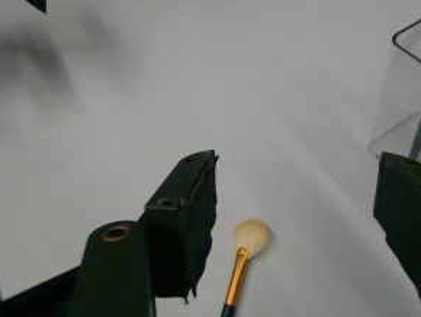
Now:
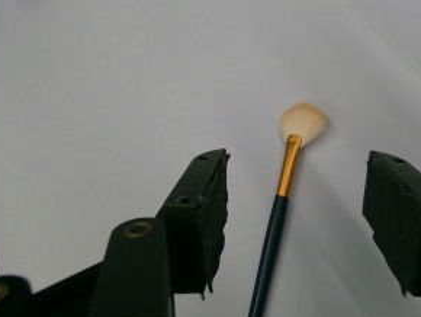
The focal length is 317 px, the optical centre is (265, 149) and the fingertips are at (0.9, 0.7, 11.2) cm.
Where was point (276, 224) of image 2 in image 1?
out of view
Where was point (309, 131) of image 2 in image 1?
[256, 244]
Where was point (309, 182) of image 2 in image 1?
[254, 291]
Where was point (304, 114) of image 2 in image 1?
[251, 229]
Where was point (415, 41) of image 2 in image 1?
[345, 165]
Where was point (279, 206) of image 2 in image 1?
[226, 314]
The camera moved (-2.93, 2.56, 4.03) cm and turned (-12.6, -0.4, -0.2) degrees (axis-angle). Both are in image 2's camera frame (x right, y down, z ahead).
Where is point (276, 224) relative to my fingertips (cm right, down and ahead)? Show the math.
In image 1: out of view, so can't triangulate
Estimated depth: about 16.2 cm
Right of the camera = (x - centre x) * depth / focal length = (276 - 265) * 16.2 / 317 = 0.6 cm
Down from the camera = (y - centre y) * depth / focal length = (224 - 149) * 16.2 / 317 = 3.8 cm
From the fingertips = (right, down, depth) - fingertips = (0.6, 3.8, 16.2) - (0.9, 0.7, 11.2) = (-0.3, 3.1, 5.0) cm
Would the fingertips close on that exact spot? no
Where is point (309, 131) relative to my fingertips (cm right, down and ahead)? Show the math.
In image 1: (256, 244)
Lens distortion: small
Without the rotation = (256, 244) rotated by (12.6, 0.4, 0.2) degrees = (258, 172)
Parallax in x = 258 - 309 = -51 px
Pixels from centre = 258 - 265 = -7 px
Depth = (focal length * move right - pixels from centre * move ahead) / parallax = (317 * (-2.93) - (-7) * 4.03) / (-51) = (-928.81 - (-28.21)) / (-51) = -900.6 / (-51) = 17.7 cm
Right of the camera = (x - centre x) * depth / focal length = (309 - 265) * 17.7 / 317 = 2.5 cm
Down from the camera = (y - centre y) * depth / focal length = (131 - 149) * 17.7 / 317 = -1.0 cm
From the fingertips = (right, down, depth) - fingertips = (2.5, -1.0, 17.7) - (0.9, 0.7, 11.2) = (1.6, -1.7, 6.5) cm
Would the fingertips close on that exact spot? no
